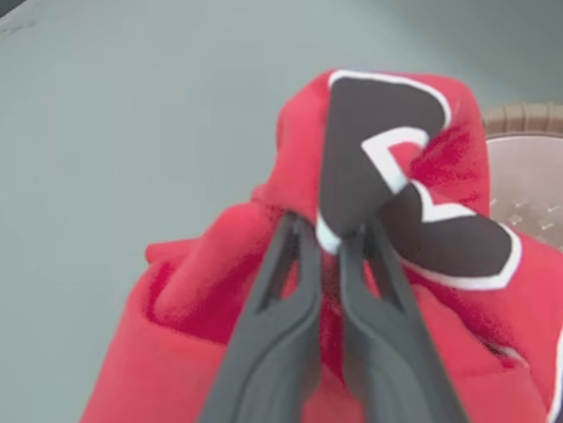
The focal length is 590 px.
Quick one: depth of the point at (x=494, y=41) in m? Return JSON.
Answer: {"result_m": 0.451}
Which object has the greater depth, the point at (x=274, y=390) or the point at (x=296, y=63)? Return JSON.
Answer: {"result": "point at (x=296, y=63)"}
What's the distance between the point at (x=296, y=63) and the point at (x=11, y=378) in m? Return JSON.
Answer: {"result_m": 0.313}
